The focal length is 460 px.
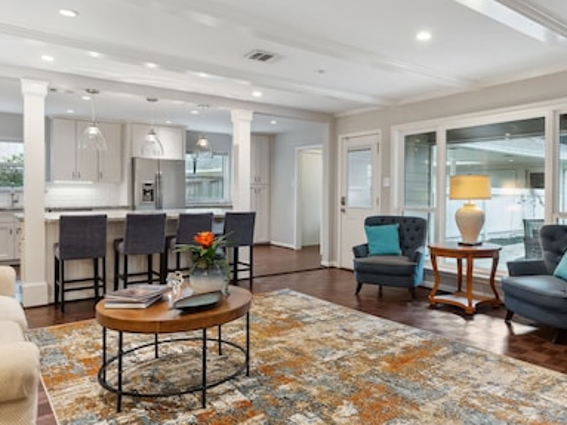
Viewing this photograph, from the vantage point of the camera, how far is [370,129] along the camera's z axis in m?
6.57

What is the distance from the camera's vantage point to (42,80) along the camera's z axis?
4899 millimetres

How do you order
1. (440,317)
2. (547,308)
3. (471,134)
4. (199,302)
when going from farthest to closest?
(471,134) → (440,317) → (547,308) → (199,302)

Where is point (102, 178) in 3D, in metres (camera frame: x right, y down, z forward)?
(-3.04, -0.59, 8.08)

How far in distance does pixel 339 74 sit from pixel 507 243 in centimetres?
269

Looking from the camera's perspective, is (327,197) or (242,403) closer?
(242,403)

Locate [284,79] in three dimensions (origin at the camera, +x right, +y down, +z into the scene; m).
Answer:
(0.03, -1.51, 5.13)

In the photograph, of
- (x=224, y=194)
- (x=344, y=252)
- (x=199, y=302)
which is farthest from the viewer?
(x=224, y=194)

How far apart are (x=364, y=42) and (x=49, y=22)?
2.48 m

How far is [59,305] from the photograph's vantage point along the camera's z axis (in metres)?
4.94

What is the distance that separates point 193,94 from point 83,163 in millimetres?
3055

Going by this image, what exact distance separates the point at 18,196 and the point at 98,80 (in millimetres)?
3633

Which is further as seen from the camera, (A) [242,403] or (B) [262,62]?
(B) [262,62]

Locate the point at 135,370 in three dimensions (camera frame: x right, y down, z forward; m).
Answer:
(-0.94, 1.02, 3.06)

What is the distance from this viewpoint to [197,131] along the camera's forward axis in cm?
915

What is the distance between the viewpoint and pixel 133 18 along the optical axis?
347cm

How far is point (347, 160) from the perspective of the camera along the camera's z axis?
7.07 m

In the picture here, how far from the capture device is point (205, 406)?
2531 mm

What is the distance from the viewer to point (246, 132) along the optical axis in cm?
636

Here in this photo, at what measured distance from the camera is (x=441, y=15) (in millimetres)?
3186

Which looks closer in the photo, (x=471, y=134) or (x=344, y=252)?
(x=471, y=134)

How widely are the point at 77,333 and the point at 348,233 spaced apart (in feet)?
13.6

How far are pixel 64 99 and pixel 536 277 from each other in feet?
20.3
